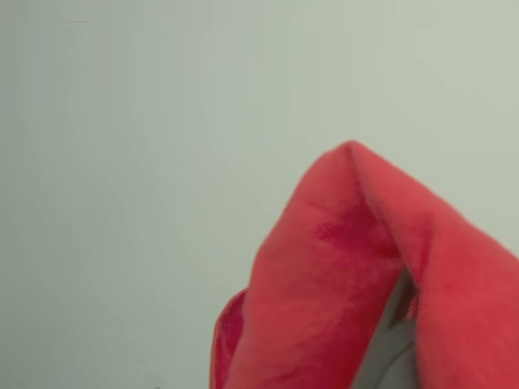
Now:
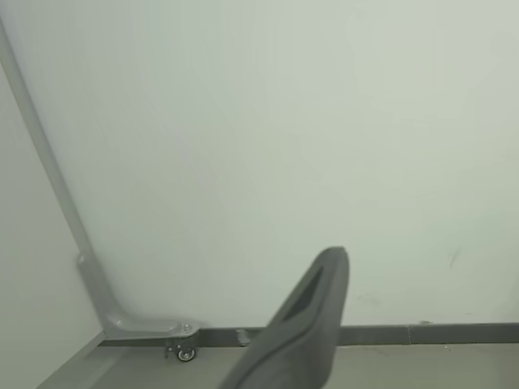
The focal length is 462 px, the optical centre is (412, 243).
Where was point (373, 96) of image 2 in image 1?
[241, 240]
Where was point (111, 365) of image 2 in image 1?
out of view
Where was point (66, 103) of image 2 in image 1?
out of view
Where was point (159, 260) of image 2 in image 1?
out of view
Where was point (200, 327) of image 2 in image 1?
out of view
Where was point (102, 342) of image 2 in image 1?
out of view
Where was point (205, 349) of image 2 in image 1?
out of view
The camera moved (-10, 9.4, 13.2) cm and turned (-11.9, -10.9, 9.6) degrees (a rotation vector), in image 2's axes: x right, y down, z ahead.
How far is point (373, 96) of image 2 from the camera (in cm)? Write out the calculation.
Match in image 1: (241, 240)
Lens distortion: small
With the camera's turn undone = (241, 240) rotated by (11.9, 10.9, -9.6) degrees = (327, 166)
Parallax in y = 166 - 96 = 70 px
Pixels from centre = 166 - 243 = -77 px
Depth = (focal length * move down - pixels from centre * move ahead) / parallax = (462 * 9.4 - (-77) * 13.2) / 70 = (4342.8 - (-1016.4)) / 70 = 5359.2 / 70 = 76.6 cm
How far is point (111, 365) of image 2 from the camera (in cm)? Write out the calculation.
Match in image 1: out of view, so can't triangulate
Depth ~ 100.4 cm
